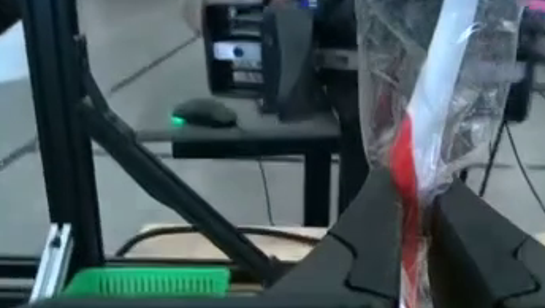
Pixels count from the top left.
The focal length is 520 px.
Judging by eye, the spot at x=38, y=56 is 49.7 centimetres from the camera.
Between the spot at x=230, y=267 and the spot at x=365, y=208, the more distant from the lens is the spot at x=230, y=267.
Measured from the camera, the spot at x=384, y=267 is 6.5 centimetres away.
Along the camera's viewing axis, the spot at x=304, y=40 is 25.1 centimetres out.
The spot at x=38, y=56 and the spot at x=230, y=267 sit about 30.0 centimetres from each other.
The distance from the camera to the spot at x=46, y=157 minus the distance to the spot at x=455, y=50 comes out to 44.8 centimetres.
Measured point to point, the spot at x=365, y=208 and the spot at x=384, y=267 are 2.0 centimetres apart.
